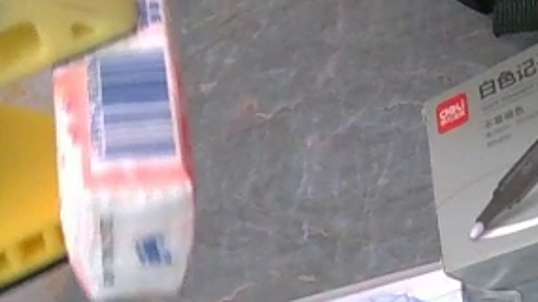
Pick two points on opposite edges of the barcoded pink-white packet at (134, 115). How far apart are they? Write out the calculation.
Physical size ≈ 2.6 cm
Edges: (58, 120), (184, 112)
Apparent size = √((184 - 58)² + (120 - 112)²) = 126 px
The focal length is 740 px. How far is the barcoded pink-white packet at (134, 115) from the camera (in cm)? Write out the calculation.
Depth = focal length · physical size / apparent size = 740 · 2.6 / 126 = 15.3 cm
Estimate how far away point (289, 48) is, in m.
0.49
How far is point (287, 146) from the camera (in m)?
0.46
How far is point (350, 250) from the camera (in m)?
0.40
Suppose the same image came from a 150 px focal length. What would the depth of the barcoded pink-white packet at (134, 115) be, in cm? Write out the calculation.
Depth = focal length · physical size / apparent size = 150 · 2.6 / 126 = 3.1 cm
